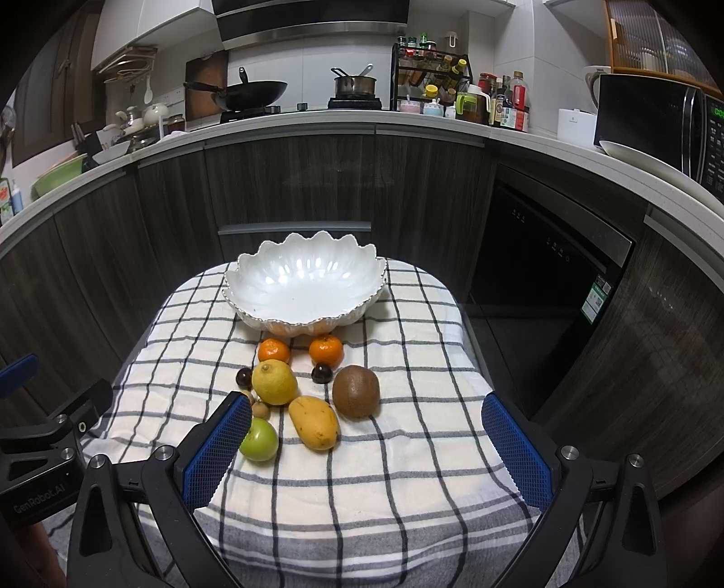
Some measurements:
**Question:** Taking the checked cloth at (407, 407) as the fixed target, in which direction, right or left, must the green apple travel within the frame?
(A) right
(B) left
**Answer:** (A) right

**Question:** In this wrist-camera image, is the white scalloped bowl at (306, 282) closer to the camera than the lemon or farther from it?
(A) closer
(B) farther
**Answer:** (B) farther

**Question:** From the mango at (314, 422) to the lemon at (273, 383): what is the 3D move in camera-relative left/right, up/down and forward/back?
(A) left: 5 centimeters, then up: 4 centimeters, then forward: 2 centimeters
(B) left: 5 centimeters, then down: 4 centimeters, then forward: 2 centimeters
(C) right: 5 centimeters, then down: 4 centimeters, then forward: 2 centimeters
(D) right: 5 centimeters, then up: 4 centimeters, then forward: 2 centimeters
**Answer:** (A) left: 5 centimeters, then up: 4 centimeters, then forward: 2 centimeters

